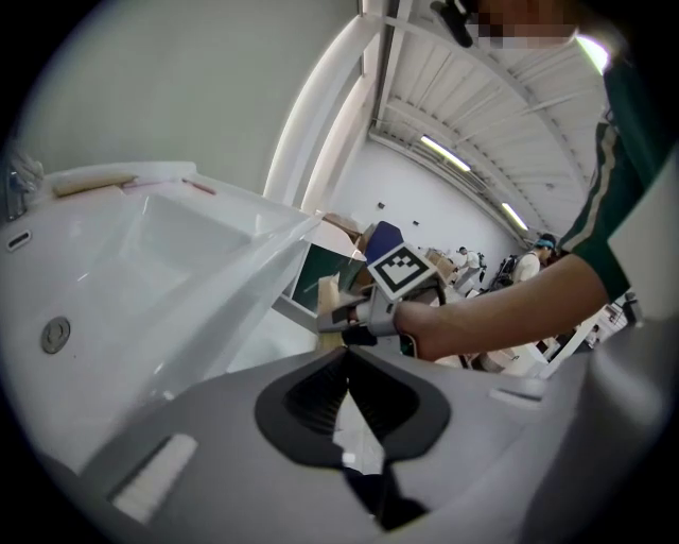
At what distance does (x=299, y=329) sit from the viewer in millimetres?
417

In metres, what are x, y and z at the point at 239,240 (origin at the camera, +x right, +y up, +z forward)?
(-0.174, 0.053, 0.241)

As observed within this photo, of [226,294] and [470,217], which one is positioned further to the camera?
[470,217]

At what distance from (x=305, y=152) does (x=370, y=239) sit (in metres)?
0.966

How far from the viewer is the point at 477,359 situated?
1.454m

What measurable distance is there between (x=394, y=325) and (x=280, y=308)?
0.354 m

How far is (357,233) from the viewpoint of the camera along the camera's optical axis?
187.4cm

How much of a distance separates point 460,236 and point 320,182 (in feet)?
14.282

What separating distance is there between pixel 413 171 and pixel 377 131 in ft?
4.413

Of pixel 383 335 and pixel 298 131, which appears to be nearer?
pixel 383 335

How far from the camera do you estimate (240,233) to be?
0.790 ft

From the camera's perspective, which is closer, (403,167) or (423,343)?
(423,343)

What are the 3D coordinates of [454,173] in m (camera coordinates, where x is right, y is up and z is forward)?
(2.785, 2.427, 3.092)

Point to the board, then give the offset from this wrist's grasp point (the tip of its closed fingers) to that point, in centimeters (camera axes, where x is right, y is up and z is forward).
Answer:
(329, 295), offset (-2.9, 1.2, 16.0)

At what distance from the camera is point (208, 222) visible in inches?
9.10

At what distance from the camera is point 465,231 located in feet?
13.056

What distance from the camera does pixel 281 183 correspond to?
1118mm

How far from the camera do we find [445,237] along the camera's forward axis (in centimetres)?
413.9
